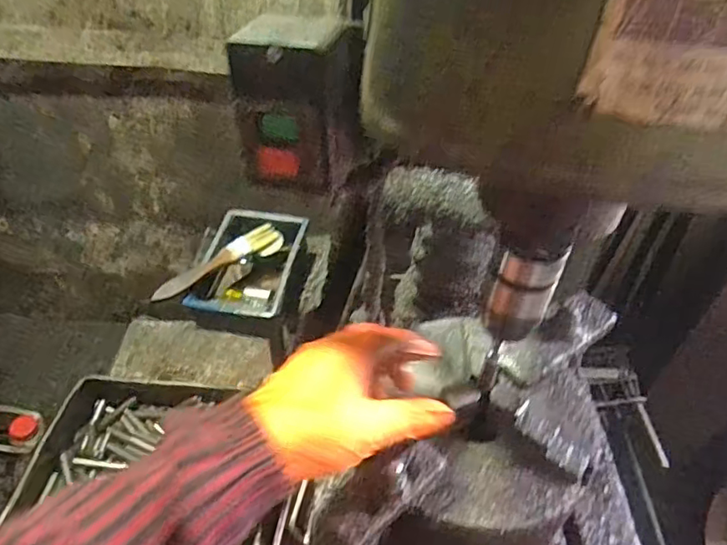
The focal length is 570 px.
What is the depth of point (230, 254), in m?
0.60
